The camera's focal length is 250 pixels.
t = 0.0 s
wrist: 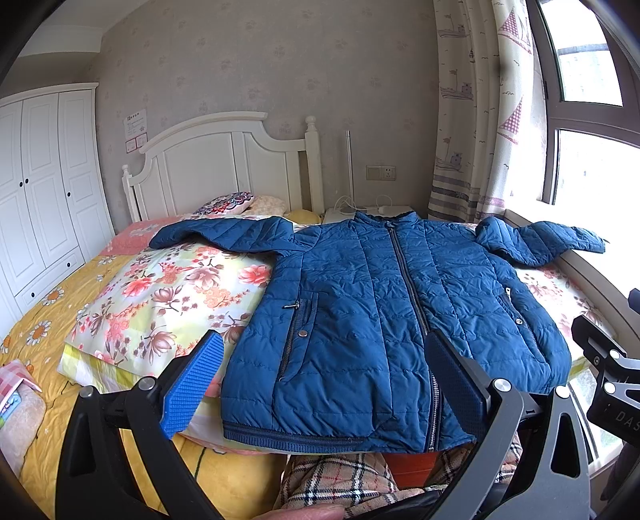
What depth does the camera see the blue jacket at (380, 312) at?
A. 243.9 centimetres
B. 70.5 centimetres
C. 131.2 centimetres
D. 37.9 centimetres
D
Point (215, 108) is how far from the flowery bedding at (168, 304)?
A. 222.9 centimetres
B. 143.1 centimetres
B
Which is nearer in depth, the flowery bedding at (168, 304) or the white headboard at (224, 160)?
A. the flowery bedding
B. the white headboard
A
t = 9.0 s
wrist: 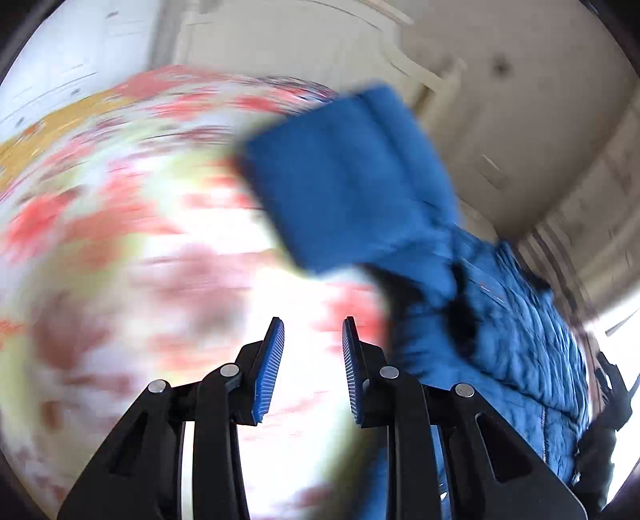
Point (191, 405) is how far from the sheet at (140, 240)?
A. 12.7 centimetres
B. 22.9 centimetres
A
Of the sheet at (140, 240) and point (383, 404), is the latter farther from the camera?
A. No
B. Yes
A
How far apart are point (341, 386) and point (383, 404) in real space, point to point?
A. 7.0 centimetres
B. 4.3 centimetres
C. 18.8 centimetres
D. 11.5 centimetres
D
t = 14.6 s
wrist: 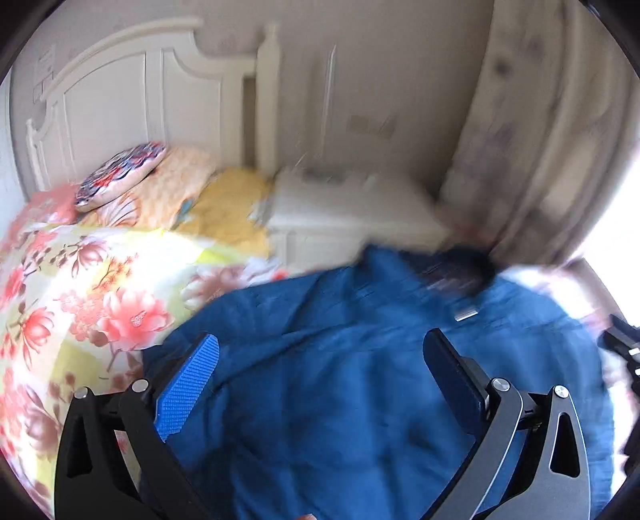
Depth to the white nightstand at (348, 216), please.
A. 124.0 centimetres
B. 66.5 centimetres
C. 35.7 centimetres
B
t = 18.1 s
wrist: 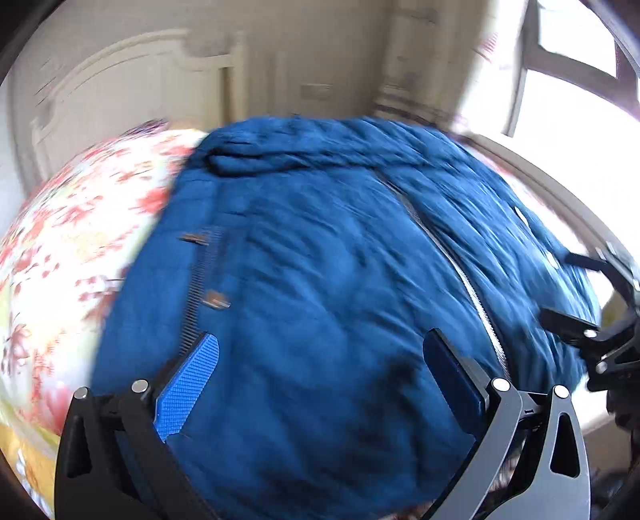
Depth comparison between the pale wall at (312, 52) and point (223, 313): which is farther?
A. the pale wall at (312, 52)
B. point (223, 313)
A
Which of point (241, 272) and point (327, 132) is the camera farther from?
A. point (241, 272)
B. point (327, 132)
B
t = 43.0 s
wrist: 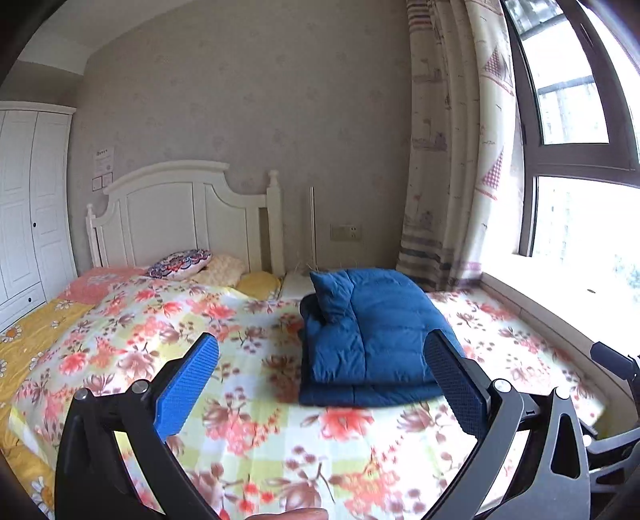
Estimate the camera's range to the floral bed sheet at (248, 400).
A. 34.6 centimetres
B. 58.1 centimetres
A
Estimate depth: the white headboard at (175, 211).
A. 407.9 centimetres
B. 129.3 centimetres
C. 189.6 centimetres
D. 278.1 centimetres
B
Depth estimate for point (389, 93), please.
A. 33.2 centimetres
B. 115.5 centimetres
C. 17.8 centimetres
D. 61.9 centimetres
B
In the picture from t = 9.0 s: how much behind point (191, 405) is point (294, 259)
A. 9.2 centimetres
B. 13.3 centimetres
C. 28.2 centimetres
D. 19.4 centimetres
B
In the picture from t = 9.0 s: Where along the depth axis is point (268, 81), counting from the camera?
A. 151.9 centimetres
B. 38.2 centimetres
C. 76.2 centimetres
C
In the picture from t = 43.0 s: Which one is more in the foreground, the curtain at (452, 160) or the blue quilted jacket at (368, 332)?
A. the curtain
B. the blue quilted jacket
B
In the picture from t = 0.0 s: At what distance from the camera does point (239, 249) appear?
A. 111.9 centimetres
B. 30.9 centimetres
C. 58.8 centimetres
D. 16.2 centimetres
C
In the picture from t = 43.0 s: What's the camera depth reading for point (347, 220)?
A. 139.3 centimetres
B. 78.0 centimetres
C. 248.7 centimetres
A
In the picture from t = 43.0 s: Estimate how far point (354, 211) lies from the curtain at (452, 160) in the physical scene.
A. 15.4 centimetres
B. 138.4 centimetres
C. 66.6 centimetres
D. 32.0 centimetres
C
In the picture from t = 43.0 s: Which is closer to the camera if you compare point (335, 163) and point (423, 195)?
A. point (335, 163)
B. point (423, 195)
B
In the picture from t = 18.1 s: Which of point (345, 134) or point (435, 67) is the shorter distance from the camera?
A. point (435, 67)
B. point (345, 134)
B
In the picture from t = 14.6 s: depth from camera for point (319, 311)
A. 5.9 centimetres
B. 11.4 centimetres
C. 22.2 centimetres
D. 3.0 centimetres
C
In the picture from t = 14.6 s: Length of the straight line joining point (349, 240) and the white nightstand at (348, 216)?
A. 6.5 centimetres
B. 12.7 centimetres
A
